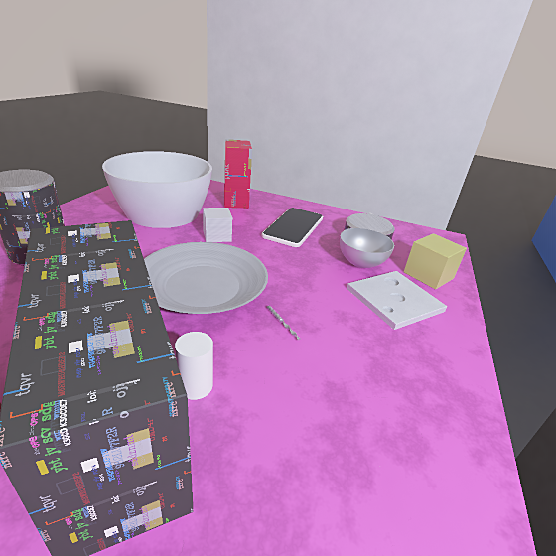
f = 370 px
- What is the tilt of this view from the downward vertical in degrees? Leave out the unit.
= 57
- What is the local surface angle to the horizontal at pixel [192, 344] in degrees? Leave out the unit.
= 0
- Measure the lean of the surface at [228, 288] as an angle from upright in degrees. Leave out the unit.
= 90
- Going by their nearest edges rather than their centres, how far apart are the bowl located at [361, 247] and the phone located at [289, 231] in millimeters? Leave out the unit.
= 67
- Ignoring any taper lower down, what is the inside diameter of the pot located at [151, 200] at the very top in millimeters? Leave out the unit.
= 169
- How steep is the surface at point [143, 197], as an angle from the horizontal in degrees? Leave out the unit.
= 76
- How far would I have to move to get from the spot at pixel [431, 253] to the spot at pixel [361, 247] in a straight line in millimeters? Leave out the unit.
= 113
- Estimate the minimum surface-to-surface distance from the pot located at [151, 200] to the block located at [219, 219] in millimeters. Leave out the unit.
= 21
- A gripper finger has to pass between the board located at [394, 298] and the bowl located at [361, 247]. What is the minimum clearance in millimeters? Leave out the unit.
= 17
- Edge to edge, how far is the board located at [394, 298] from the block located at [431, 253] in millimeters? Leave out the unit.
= 21
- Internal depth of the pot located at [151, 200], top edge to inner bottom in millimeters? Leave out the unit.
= 84
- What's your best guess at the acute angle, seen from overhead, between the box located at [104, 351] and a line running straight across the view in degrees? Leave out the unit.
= 65
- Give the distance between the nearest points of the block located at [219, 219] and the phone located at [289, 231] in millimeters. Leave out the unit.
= 53
